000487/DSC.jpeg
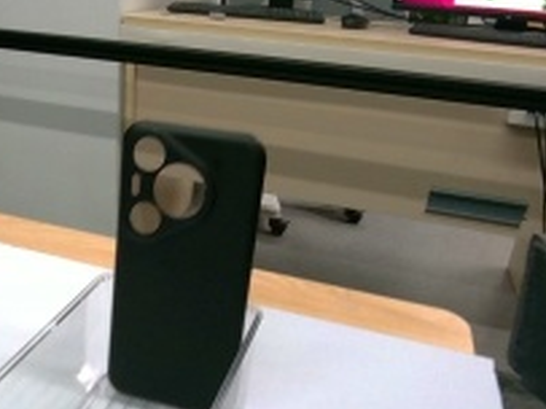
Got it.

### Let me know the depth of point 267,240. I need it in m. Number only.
2.08

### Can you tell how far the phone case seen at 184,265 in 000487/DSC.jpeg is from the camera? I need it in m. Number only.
0.31

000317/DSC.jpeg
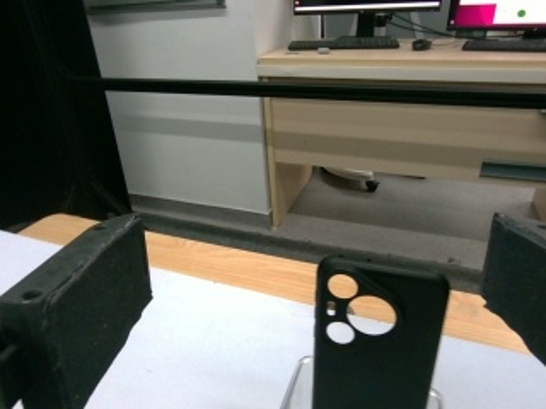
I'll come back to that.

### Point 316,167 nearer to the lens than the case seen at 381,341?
Nope.

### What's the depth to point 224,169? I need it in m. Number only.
1.64

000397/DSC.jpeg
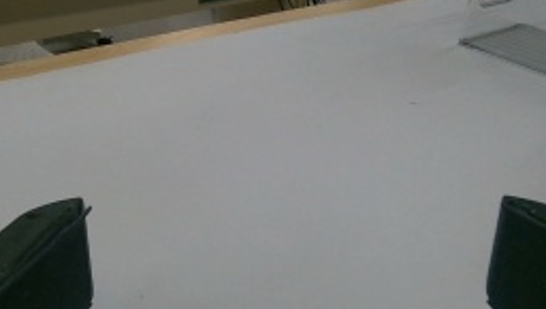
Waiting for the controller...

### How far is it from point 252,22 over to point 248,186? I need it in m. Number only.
0.34

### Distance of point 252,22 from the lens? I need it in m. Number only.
0.54

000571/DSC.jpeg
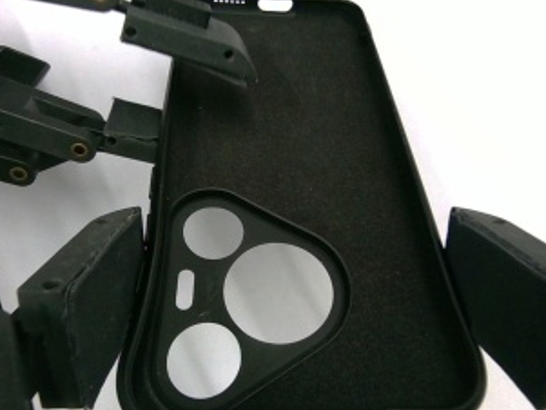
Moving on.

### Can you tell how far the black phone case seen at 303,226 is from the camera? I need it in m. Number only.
0.10

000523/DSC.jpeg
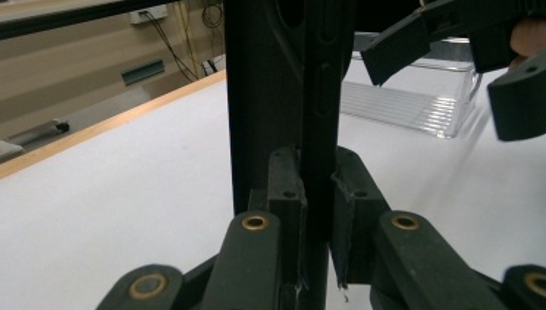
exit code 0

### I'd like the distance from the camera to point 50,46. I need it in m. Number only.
1.21

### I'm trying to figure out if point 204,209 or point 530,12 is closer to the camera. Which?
point 530,12

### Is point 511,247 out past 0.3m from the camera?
Nope.

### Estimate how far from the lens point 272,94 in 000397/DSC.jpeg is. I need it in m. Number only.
0.34

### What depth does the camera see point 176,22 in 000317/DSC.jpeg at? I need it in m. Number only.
1.40

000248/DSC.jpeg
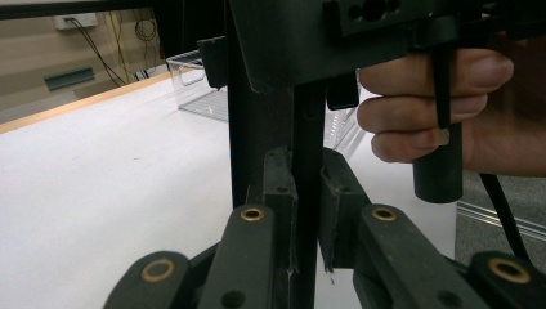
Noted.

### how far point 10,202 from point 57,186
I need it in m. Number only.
0.03

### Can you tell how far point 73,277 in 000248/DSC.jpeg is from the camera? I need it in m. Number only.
0.18

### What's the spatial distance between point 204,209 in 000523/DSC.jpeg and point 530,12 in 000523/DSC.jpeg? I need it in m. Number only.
0.25

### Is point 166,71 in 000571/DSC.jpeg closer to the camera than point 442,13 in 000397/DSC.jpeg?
Yep.

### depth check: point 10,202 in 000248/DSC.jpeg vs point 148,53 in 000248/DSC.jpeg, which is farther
point 148,53 in 000248/DSC.jpeg

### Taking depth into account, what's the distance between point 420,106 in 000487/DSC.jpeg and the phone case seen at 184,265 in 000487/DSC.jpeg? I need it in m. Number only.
1.19

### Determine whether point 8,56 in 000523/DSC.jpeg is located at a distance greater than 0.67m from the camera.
Yep.

